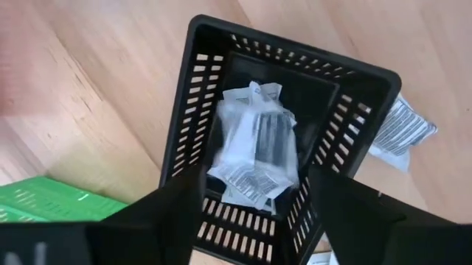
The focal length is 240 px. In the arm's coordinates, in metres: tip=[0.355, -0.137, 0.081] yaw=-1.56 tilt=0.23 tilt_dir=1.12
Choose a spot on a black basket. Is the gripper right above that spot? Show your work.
Black basket: pixel (276, 140)
Spot straight below the gripper: (271, 139)
Gap right in the image: about 0.004 m
Gap up in the image: about -0.001 m
Image right, in the arm's axes = (cos(yaw), sin(yaw)) = (cos(-1.56), sin(-1.56)) = (0.011, -1.000)
Image up, in the arm's axes = (-sin(yaw), cos(yaw)) = (1.000, 0.011)
Move = gap right * image right + gap up * image up = 0.004 * (0.011, -1.000) + (-0.001) * (1.000, 0.011) = (-0.001, -0.004) m
Goal = tip + move = (0.355, -0.137) + (-0.001, -0.004) = (0.354, -0.141) m
Distance to move = sqrt((-0.001)^2 + (-0.004)^2) = 0.004 m
Lined up (within 0.02 m)? 0.004 < 0.02, so yes
